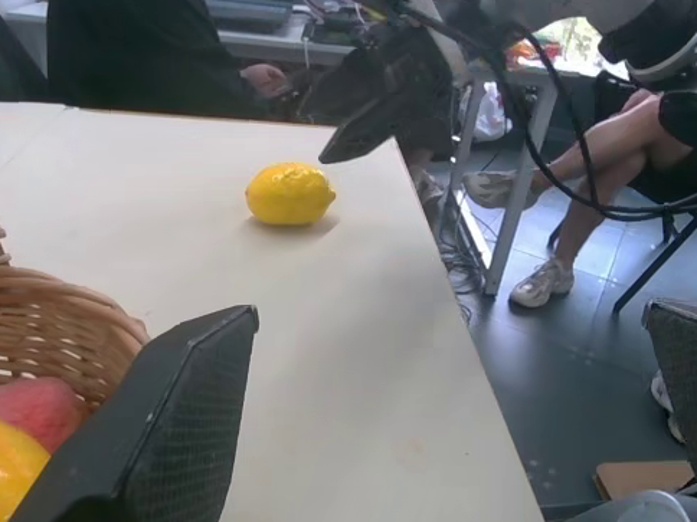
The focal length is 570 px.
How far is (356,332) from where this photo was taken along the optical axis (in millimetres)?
379

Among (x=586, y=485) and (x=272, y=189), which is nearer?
(x=272, y=189)

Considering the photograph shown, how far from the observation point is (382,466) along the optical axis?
291mm

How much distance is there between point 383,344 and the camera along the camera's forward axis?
37.2 centimetres

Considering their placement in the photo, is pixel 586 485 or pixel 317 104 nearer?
pixel 317 104

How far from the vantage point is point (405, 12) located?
12.79 inches

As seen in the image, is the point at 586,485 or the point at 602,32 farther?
the point at 586,485

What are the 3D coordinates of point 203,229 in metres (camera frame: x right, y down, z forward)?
(-0.117, -0.026, 0.475)

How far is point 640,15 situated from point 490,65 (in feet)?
0.303

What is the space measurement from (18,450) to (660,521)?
376 mm

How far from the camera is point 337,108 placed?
38.6cm

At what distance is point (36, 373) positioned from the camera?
264 millimetres

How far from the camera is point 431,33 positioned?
1.102ft

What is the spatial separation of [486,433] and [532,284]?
4.456 ft

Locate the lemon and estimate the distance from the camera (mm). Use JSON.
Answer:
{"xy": [288, 194], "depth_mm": 473}

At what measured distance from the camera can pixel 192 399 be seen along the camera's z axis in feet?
0.233

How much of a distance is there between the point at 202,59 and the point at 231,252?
0.602m

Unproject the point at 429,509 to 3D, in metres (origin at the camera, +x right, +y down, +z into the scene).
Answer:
(0.040, 0.122, 0.272)
